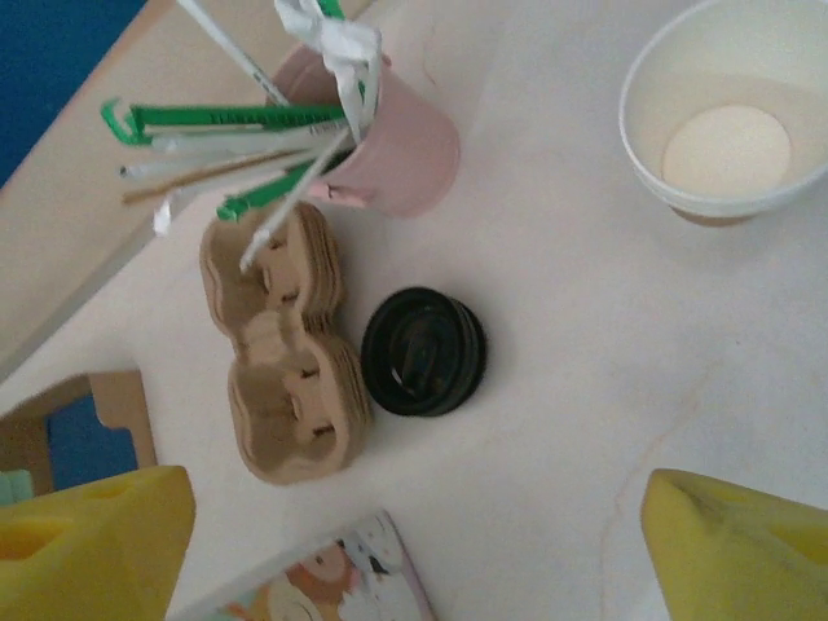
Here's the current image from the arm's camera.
Suppose the robot spins its wrist half a turn around the camera's viewing axis. Would the paper cup at (723, 131) then appear right or left of the pink cup at (395, 162)?

Left

Would pushing the pink cup at (395, 162) to the right, as seen from the camera, move it toward the paper cup at (723, 131)?

Yes

